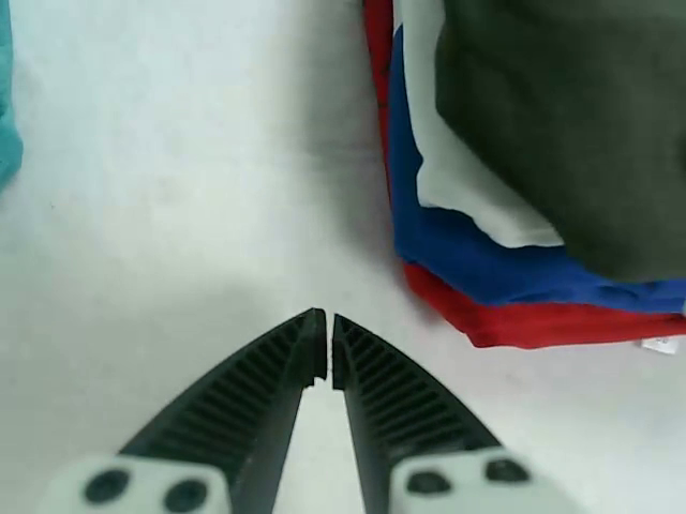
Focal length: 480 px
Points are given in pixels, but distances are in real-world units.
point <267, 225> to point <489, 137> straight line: 7.9cm
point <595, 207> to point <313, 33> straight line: 11.8cm
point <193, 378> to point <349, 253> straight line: 6.1cm
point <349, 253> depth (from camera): 15.7cm
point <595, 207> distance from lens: 9.7cm
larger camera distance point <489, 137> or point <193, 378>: point <193, 378>
